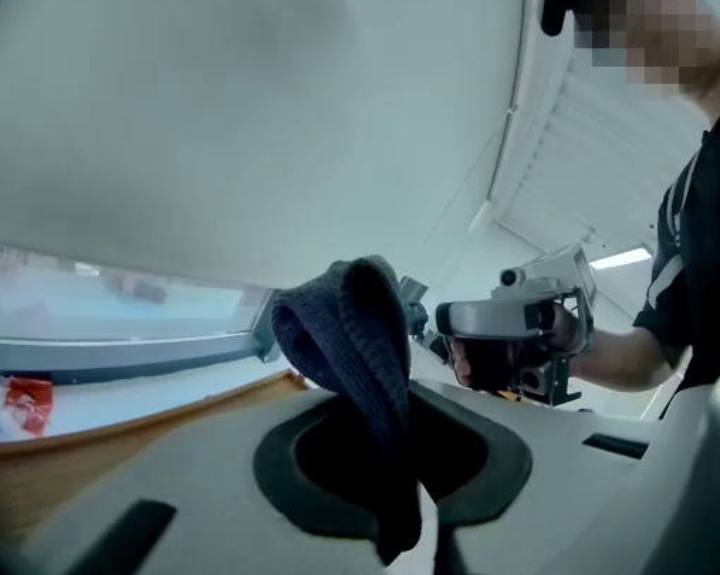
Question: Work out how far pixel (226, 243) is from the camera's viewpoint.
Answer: Around 37.0cm.

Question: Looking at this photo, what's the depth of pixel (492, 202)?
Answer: Around 281.1cm.

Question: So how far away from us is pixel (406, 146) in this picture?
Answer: Around 61.8cm.

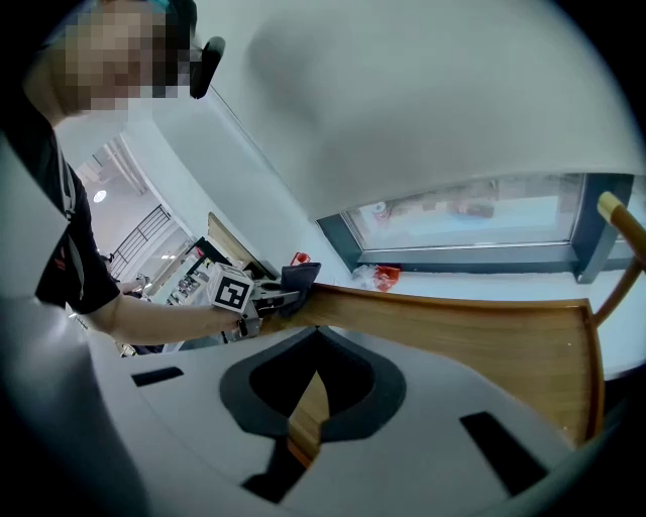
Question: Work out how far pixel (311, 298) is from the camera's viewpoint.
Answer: Around 38.9cm.

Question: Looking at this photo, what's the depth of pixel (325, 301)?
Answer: Around 35.3cm.

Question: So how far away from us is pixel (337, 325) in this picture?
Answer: Around 28.7cm.

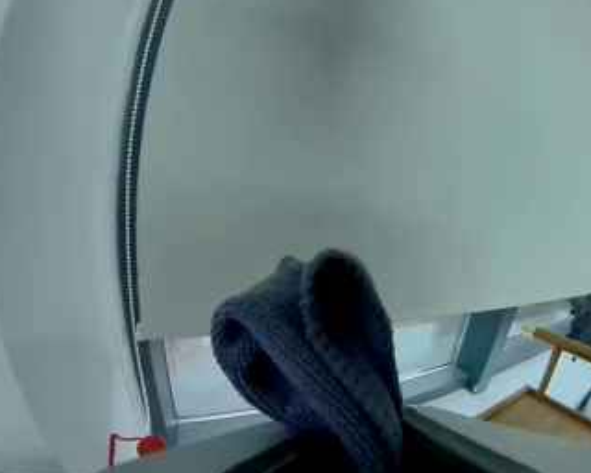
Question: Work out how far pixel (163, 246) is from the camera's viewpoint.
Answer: Around 34.3cm.

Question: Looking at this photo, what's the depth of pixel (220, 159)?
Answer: Around 34.3cm.

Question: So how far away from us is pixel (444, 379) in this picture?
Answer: Around 73.6cm.

